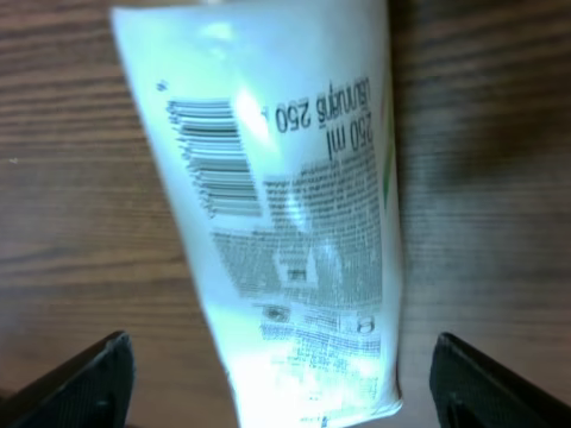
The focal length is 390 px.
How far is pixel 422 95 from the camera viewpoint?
0.099 m

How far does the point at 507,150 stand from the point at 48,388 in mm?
116

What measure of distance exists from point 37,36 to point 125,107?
0.033 metres

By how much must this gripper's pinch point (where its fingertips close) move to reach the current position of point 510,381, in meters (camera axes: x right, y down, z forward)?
(0.041, -0.005, -0.027)

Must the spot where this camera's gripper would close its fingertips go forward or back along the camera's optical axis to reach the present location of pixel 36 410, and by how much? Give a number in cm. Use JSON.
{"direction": "back", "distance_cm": 3.6}

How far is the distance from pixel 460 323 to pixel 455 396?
0.230 ft

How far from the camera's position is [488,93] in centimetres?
9.5

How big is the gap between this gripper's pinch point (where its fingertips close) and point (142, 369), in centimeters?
18.9

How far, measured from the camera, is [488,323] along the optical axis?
14.2cm

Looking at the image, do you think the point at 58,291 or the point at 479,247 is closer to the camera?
the point at 479,247

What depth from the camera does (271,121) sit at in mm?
82

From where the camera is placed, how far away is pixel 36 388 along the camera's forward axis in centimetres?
6.5

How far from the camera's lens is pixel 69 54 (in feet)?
0.390

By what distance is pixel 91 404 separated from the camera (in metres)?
0.075

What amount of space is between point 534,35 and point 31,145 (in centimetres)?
16.8

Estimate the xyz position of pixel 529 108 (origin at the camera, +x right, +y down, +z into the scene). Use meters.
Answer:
(0.060, -0.026, 0.095)

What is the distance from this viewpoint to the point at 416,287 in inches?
5.53

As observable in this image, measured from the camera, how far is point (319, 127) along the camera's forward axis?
3.28 inches

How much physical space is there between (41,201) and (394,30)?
0.524 feet

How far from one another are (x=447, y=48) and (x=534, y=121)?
0.029m

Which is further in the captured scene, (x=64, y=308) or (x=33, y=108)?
(x=64, y=308)

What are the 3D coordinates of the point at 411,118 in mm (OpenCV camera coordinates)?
(34, -26, 104)

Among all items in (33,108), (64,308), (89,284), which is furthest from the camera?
(64,308)

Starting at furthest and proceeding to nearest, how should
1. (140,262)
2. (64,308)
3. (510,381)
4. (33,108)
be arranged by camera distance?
(64,308) > (140,262) > (33,108) > (510,381)

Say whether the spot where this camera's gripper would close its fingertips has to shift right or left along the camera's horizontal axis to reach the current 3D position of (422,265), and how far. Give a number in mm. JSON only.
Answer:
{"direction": "right", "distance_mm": 49}

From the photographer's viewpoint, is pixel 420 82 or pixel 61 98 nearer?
pixel 420 82

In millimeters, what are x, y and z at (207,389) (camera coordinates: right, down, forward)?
(-48, 109, 238)
